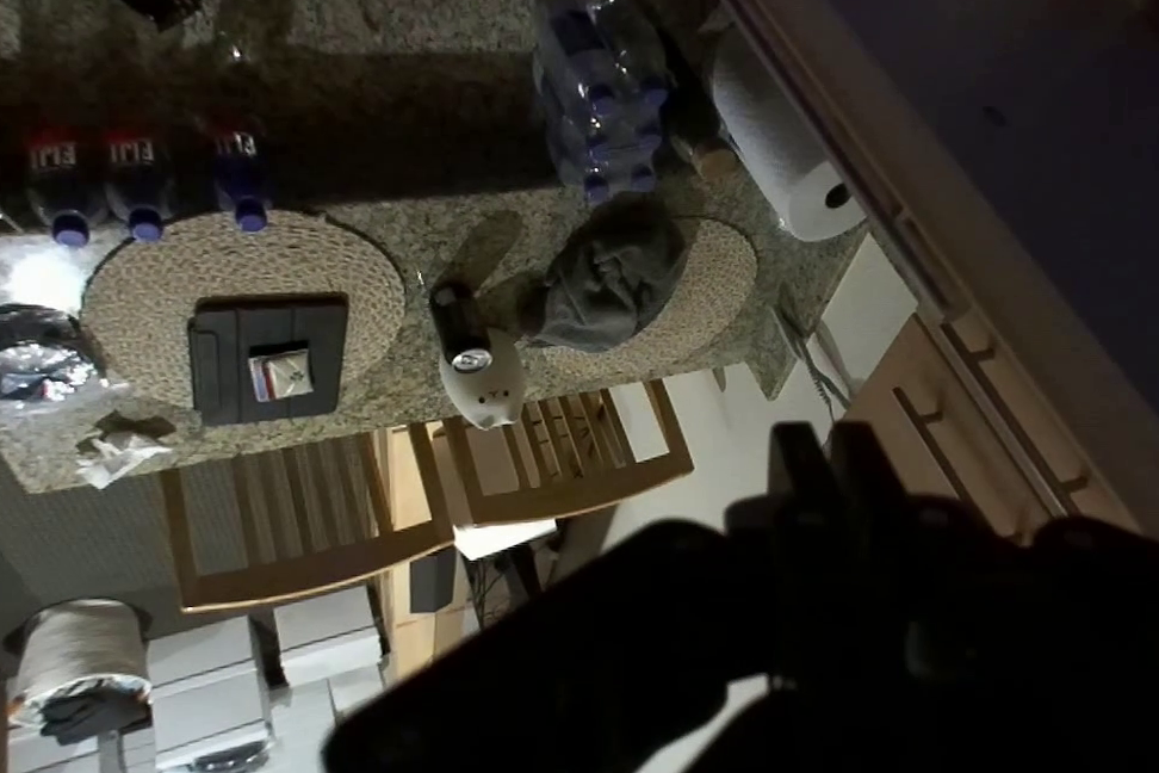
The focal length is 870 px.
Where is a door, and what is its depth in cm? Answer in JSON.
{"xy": [921, 402], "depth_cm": 77.5}
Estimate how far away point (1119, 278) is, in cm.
22.7
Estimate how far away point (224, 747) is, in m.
3.207
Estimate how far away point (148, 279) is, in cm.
98.4
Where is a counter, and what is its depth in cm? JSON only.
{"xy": [383, 216], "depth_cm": 104.4}
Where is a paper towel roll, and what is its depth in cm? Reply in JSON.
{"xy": [782, 140], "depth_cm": 108.4}
